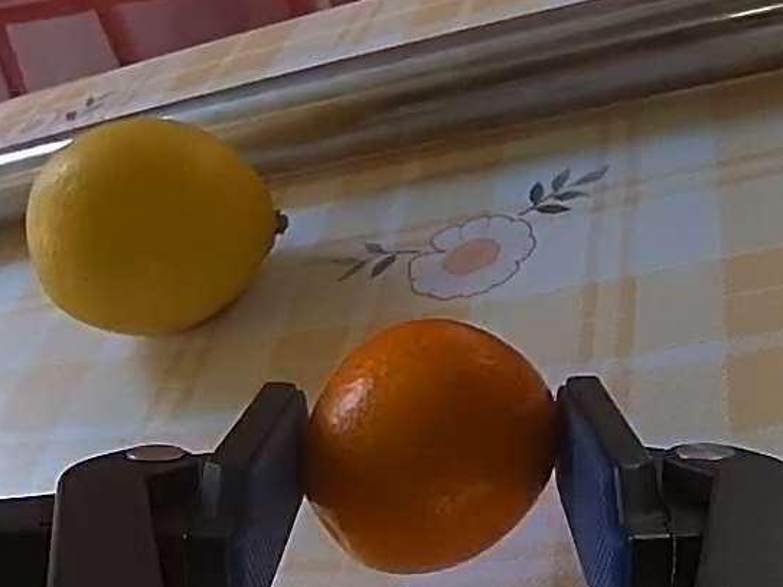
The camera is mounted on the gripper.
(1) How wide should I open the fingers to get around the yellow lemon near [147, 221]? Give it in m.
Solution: 0.058
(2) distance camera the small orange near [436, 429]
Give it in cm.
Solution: 12.3
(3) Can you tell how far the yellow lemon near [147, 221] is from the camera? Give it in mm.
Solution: 250
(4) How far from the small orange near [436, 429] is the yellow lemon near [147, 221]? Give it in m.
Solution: 0.145
